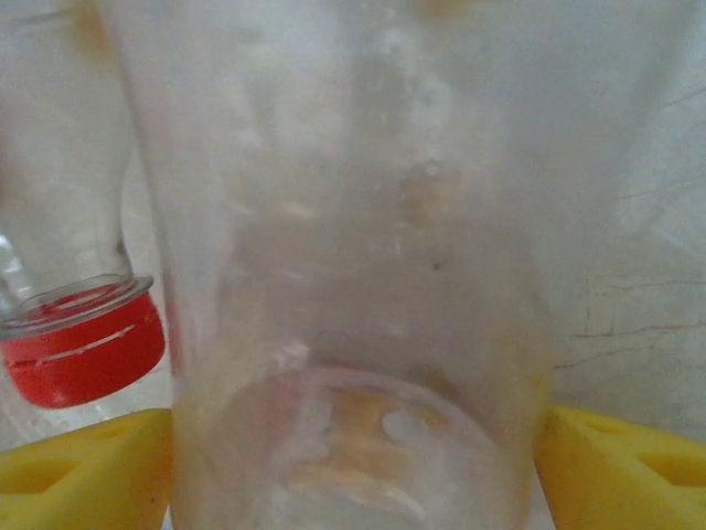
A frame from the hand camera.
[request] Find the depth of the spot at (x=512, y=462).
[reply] 10.2 cm.
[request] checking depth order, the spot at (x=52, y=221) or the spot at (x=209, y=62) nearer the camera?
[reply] The spot at (x=209, y=62).
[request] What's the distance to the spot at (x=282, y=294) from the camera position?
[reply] 10.8 cm.
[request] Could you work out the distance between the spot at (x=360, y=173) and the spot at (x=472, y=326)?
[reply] 4.2 cm.
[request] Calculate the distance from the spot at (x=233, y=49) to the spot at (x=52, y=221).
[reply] 8.3 cm.
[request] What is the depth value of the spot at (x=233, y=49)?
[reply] 9.4 cm.
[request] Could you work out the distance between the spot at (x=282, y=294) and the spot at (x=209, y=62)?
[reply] 5.6 cm.
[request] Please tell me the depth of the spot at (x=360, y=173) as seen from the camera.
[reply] 9.3 cm.
